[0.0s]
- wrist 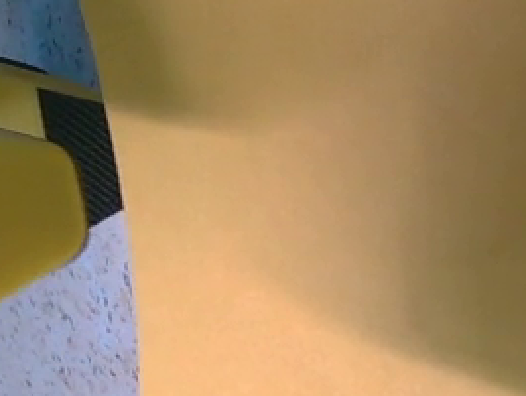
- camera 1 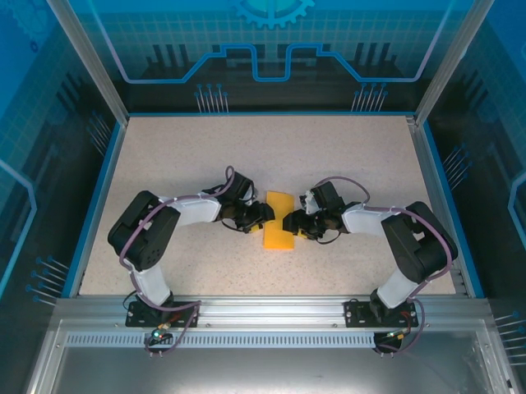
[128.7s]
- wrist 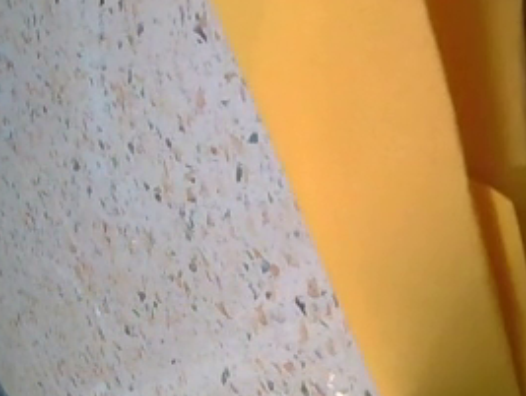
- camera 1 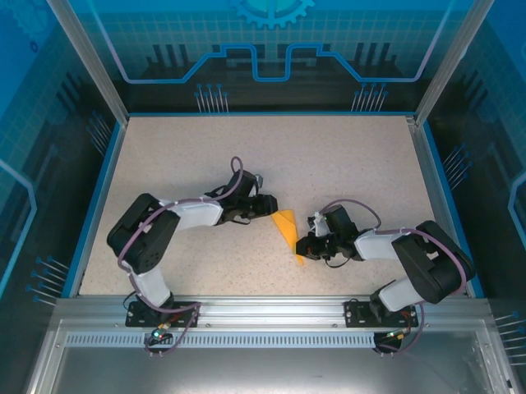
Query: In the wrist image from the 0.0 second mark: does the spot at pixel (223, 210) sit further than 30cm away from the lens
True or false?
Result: false
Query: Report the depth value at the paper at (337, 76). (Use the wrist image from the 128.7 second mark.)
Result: 7.8cm.
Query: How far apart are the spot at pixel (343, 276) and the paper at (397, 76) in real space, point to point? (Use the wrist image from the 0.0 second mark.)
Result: They're about 3.3cm apart.
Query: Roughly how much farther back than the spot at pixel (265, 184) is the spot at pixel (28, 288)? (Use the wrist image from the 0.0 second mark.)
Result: by 12.7cm
